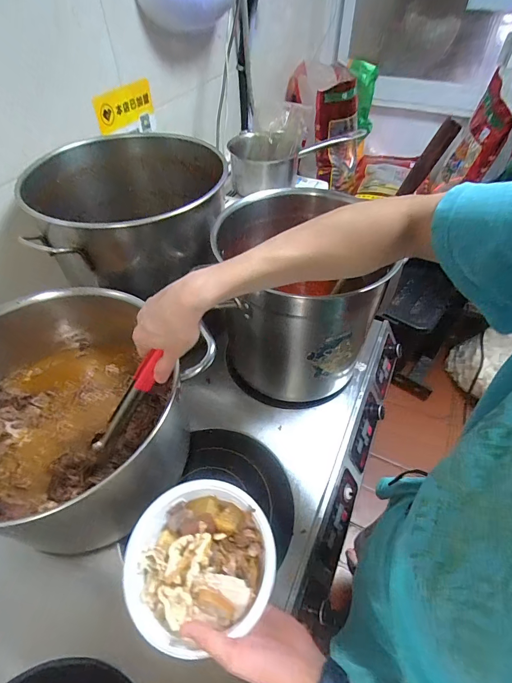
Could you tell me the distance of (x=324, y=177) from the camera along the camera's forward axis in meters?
1.73

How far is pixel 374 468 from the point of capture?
1507mm

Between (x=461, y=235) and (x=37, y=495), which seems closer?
(x=461, y=235)

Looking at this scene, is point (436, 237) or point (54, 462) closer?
point (436, 237)

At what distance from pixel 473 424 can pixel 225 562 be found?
31.9 cm

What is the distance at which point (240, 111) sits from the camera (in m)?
1.15

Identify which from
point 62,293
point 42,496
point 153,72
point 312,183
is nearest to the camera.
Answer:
point 42,496

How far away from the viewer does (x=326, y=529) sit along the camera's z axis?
0.61 metres

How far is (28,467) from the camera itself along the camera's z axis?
540 mm

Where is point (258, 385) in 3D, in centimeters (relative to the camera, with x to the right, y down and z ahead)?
(0.4, 8.8, 71.7)

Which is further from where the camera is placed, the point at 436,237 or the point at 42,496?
the point at 42,496

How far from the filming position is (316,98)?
4.456 ft

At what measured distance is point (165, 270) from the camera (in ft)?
2.12

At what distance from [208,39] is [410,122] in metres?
1.93

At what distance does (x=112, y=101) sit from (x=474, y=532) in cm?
99.4

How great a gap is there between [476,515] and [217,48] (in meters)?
1.09

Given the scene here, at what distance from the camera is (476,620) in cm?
25.8

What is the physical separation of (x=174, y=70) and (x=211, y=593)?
3.609ft

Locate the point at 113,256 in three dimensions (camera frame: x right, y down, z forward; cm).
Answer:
(-23.8, -14.1, 60.3)

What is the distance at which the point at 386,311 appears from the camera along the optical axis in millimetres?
1465

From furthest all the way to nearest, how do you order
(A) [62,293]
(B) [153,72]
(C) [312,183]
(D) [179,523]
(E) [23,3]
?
(C) [312,183]
(B) [153,72]
(E) [23,3]
(A) [62,293]
(D) [179,523]

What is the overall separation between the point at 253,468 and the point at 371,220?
0.48m

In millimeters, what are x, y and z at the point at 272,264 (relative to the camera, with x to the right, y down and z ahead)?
(17, -80, 374)
